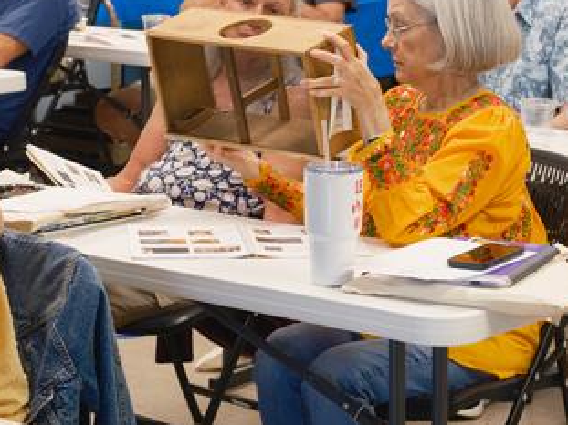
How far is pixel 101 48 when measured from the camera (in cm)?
666

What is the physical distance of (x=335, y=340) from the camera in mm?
3612

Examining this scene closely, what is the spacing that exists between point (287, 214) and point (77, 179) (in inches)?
18.5

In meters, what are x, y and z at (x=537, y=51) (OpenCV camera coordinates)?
(0.69, -0.44, 5.13)

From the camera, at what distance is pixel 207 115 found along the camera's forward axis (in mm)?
3693

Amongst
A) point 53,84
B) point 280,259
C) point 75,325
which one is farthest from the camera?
point 53,84

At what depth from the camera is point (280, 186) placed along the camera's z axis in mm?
3870

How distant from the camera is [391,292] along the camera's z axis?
10.2ft

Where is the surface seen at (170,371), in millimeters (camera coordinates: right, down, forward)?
(-329, 461, 5392)

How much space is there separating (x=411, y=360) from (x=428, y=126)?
18.9 inches

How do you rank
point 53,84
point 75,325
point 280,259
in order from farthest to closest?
1. point 53,84
2. point 280,259
3. point 75,325

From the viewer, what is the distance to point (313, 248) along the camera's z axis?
3.21 m

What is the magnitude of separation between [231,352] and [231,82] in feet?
2.17

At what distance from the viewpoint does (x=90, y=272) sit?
2.78m

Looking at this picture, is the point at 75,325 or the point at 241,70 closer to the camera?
the point at 75,325

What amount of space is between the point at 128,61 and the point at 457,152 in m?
3.16

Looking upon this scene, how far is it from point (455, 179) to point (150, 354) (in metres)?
2.23

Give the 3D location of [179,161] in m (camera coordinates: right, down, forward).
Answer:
(-0.23, -0.11, 4.04)

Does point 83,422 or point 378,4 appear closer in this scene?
point 83,422

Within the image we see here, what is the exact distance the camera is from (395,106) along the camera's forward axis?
3786mm

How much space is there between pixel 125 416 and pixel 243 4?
173 cm

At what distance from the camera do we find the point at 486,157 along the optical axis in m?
3.52
